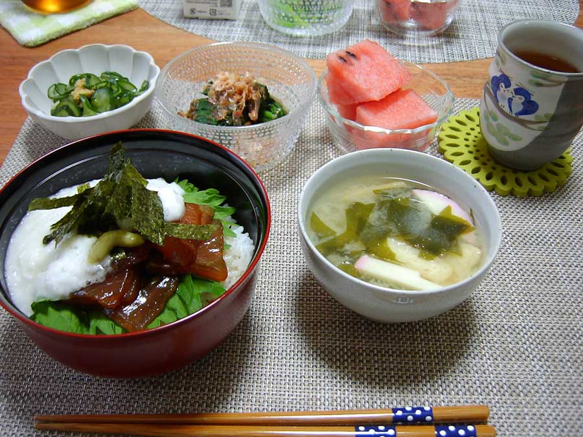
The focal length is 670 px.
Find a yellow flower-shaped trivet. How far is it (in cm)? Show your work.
Pixel: (489, 169)
Edges: (438, 134), (555, 188)
Apparent size = √((555 - 438)² + (188 - 134)²) = 129 px
Physical size ≈ 9.2 cm
Depth = focal length × physical size / apparent size = 670 × 9.2 / 129 = 47.8 cm
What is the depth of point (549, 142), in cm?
44.7
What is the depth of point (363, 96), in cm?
47.1
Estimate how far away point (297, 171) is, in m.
0.484
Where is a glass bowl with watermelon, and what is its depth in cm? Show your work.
Pixel: (381, 100)
Edges: (318, 82), (446, 118)
Apparent size = √((446 - 318)² + (118 - 82)²) = 133 px
Physical size ≈ 9.5 cm
Depth = focal length × physical size / apparent size = 670 × 9.5 / 133 = 47.9 cm
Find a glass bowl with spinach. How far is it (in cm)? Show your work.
Pixel: (227, 109)
Edges: (157, 81), (308, 112)
Apparent size = √((308 - 157)² + (112 - 81)²) = 154 px
Physical size ≈ 11.4 cm
Depth = focal length × physical size / apparent size = 670 × 11.4 / 154 = 49.6 cm
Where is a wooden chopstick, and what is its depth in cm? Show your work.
Pixel: (290, 417)
Edges: (34, 417), (488, 414)
Apparent size = √((488 - 34)² + (417 - 414)²) = 454 px
Physical size ≈ 23.8 cm
Depth = focal length × physical size / apparent size = 670 × 23.8 / 454 = 35.1 cm
